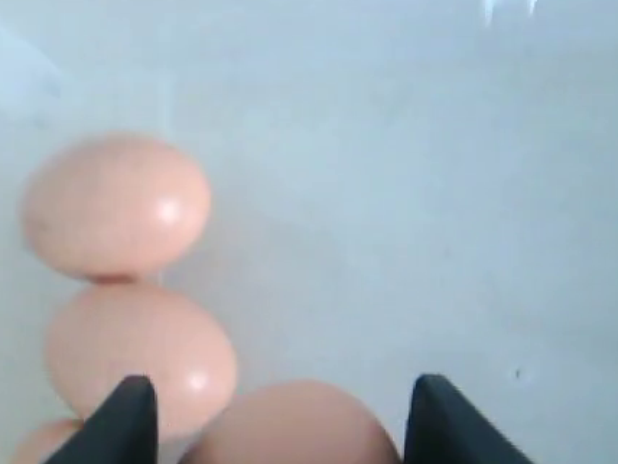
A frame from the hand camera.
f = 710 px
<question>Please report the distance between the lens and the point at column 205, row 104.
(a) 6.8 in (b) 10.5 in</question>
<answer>(b)</answer>
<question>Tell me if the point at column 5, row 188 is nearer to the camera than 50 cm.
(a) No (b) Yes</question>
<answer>(b)</answer>
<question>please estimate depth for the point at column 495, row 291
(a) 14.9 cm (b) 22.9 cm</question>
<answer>(b)</answer>
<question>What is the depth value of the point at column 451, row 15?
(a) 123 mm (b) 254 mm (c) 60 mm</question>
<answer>(b)</answer>
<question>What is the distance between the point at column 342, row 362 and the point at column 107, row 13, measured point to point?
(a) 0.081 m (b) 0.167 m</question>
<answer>(b)</answer>
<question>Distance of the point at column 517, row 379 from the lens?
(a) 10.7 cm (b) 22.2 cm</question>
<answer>(b)</answer>
